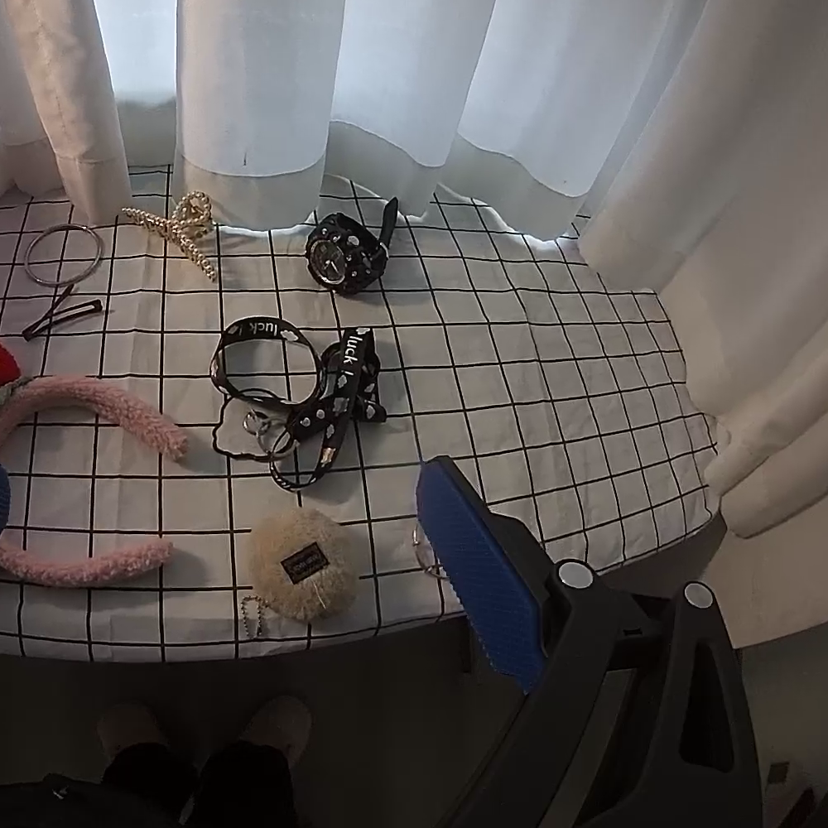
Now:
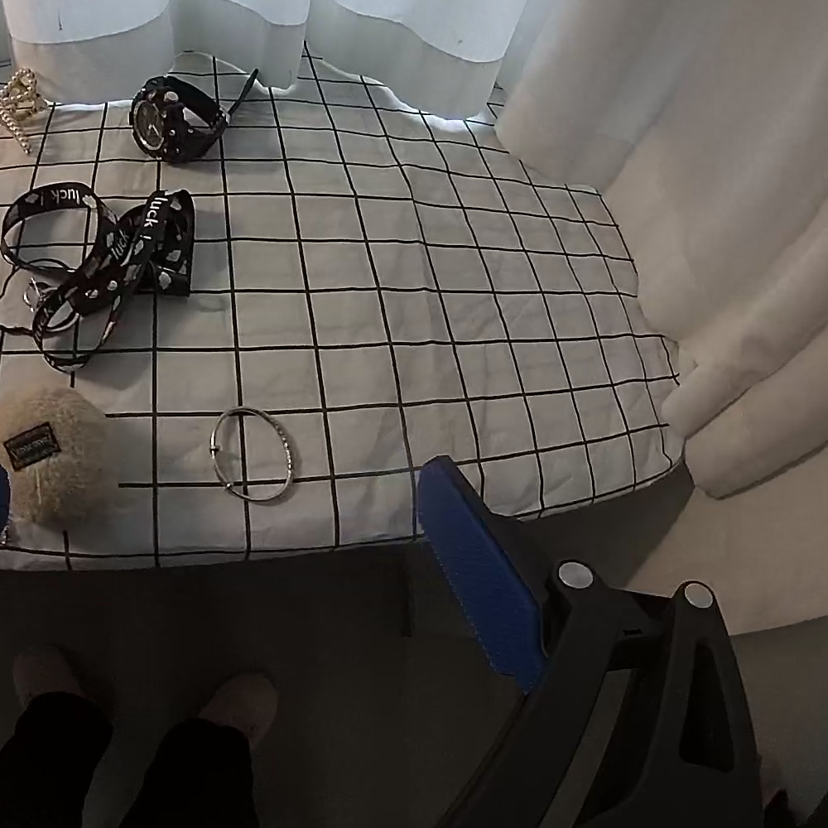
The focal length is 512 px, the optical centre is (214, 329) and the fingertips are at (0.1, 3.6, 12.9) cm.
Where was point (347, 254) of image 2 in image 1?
[488, 376]
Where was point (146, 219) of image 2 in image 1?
[345, 356]
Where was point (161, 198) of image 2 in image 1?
[356, 337]
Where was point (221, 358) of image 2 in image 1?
[411, 471]
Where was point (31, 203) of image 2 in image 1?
[231, 333]
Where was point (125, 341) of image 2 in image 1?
[338, 462]
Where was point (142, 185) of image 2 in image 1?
[322, 316]
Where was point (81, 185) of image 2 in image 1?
[279, 319]
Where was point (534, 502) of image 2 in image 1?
[618, 556]
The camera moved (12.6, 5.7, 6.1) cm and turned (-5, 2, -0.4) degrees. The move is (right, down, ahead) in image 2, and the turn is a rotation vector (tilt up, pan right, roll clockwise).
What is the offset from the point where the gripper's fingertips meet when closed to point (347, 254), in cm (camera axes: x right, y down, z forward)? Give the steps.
Same point in image 1: (488, 376)
Lens distortion: too large to triangulate
Depth by eye ≈ 33.0 cm
Right of the camera ≈ 8.8 cm
Down from the camera ≈ -5.0 cm
From the fingertips = (right, down, depth) - fingertips = (8.8, -5.0, 33.0) - (0.1, 3.6, 12.9) = (8.7, -8.6, 20.1) cm
Between the fingers? no
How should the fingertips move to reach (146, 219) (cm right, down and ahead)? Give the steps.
Same point in image 1: (345, 356)
Lens distortion: small
Corrected for the turn = (345, 356) rotated by (5, -2, 0.4) degrees = (326, 312)
Shift in x = 326 - 146 = 180 px
Pixels from centre = 326 - 214 = 112 px
Depth = (focal length × move right - pixels from centre × move ahead) / shift = (512 × 12.6 - 112 × 6.1) / 180 = (6451.2 - 683.2) / 180 = 5768 / 180 = 32.0 cm
Right of the camera ≈ -4.3 cm
Down from the camera ≈ -7.1 cm
From the fingertips = (right, down, depth) - fingertips = (-4.3, -7.1, 32.0) - (0.1, 3.6, 12.9) = (-4.4, -10.7, 19.1) cm
Between the fingers? no
